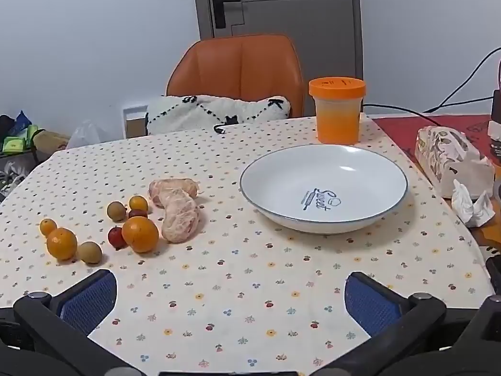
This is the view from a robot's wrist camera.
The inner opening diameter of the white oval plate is 19.2 cm.
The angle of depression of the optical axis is 28 deg.
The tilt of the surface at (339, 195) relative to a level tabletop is 3 deg.
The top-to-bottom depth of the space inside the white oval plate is 3.3 cm.
